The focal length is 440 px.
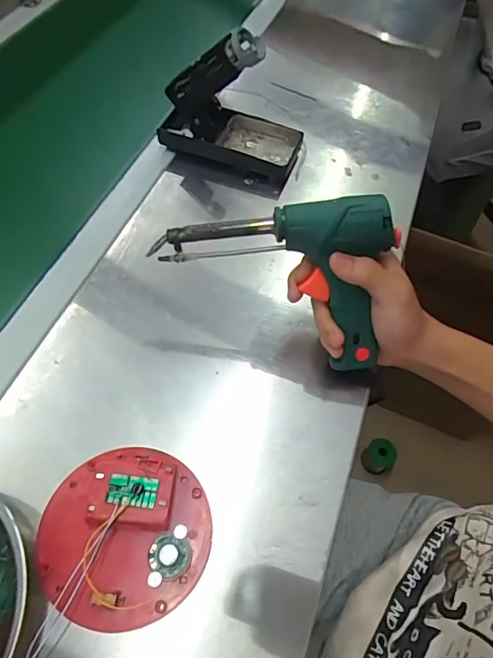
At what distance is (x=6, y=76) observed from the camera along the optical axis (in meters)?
1.114

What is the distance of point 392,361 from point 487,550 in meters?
0.193

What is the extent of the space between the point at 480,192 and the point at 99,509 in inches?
44.65

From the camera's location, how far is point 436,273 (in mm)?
1052

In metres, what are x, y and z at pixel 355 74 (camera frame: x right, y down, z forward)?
(0.245, -0.570, 1.020)

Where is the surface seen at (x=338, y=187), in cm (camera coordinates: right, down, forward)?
(11.8, -17.9, 57.1)

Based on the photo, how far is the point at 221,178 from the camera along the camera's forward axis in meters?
0.577

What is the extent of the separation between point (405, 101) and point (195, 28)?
520 millimetres

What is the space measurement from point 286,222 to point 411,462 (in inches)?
40.88

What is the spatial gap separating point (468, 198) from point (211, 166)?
0.821 metres

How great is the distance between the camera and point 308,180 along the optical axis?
0.565m

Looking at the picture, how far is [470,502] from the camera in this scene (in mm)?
1121

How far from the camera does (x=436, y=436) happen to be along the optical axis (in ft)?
3.838

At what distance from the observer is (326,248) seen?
34.5cm

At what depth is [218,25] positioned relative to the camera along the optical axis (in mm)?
1057

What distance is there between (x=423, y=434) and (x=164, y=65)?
1.168 meters

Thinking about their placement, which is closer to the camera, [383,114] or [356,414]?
[356,414]

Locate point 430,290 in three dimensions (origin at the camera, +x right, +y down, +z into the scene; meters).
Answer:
(0.452, -0.093, 1.087)

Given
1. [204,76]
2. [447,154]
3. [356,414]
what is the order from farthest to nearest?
[447,154] > [204,76] > [356,414]

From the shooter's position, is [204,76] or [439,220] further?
[439,220]

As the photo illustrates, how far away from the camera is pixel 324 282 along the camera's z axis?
368mm

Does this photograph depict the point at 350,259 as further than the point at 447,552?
No

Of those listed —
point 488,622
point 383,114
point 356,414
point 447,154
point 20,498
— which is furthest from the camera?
point 383,114
